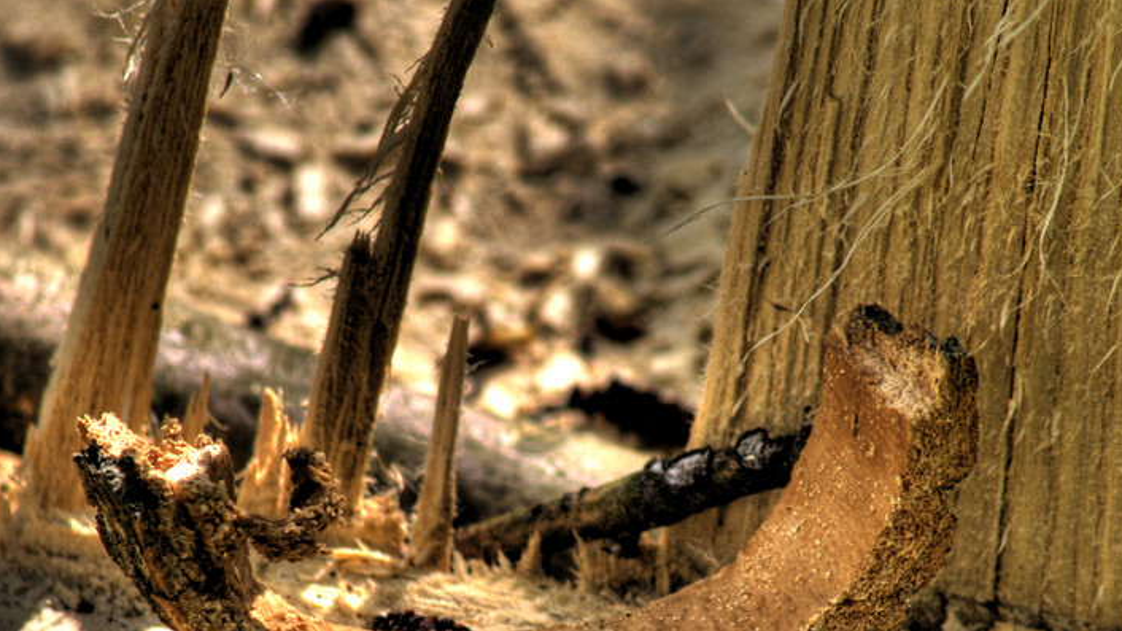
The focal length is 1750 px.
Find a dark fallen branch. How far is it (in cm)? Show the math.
Pixel: (642, 498)
Opposite edges: (461, 552), (801, 447)
Span in the image = √((801 − 461)² + (552 − 447)²) = 356 px
Physical span ≈ 6.0 cm
Distance = focal length × physical span / span in the image = 1750 × 6.0 / 356 = 29.5 cm
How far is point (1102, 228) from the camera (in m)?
0.262
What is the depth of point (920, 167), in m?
0.269
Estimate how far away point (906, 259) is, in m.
0.272
